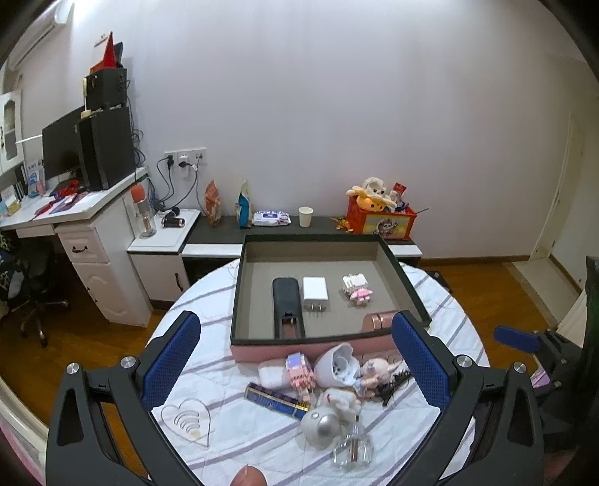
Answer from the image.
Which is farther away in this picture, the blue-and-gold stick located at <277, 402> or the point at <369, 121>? the point at <369, 121>
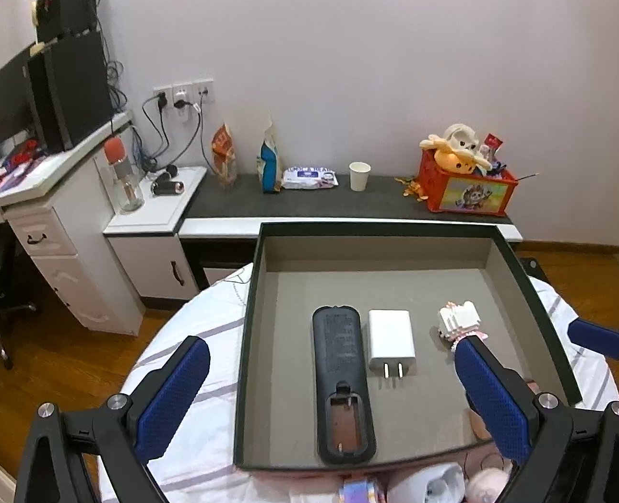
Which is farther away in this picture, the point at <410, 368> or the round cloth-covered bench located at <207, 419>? the point at <410, 368>
